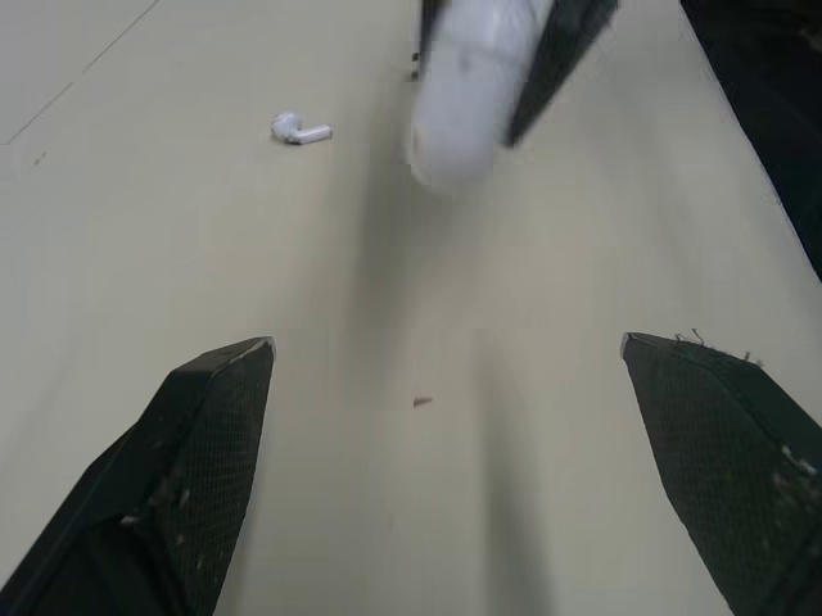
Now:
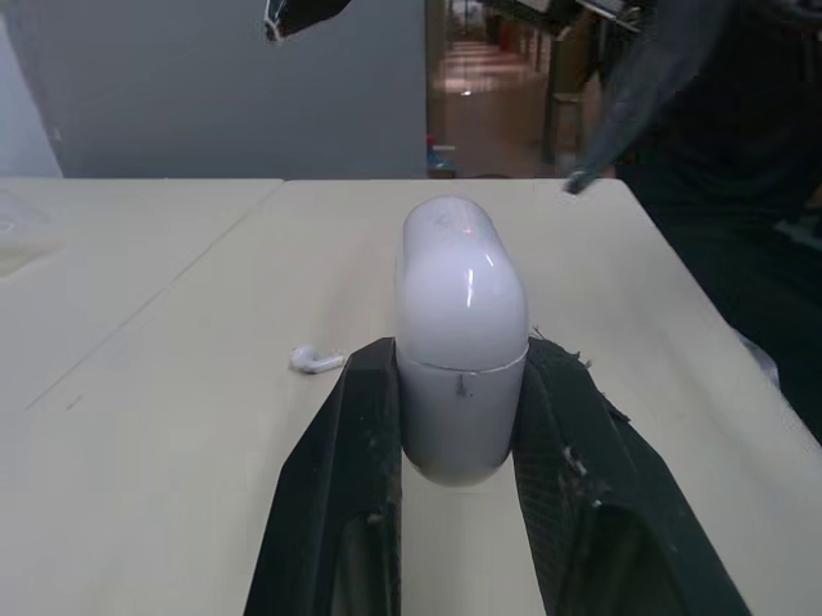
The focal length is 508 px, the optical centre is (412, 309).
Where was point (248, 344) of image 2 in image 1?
[225, 110]
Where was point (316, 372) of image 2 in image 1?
[301, 143]
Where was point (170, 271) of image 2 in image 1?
[124, 22]
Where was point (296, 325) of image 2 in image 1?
[276, 92]
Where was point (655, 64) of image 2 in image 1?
moved
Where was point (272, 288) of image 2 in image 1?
[247, 49]
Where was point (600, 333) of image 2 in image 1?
[603, 121]
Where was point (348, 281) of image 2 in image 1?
[333, 47]
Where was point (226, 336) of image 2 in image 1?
[199, 101]
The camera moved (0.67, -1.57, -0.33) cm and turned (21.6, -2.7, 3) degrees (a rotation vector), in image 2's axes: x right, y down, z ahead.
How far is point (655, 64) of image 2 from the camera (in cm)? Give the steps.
Same point in image 1: it moved, so can't triangulate
Estimated depth ≈ 9.8 cm
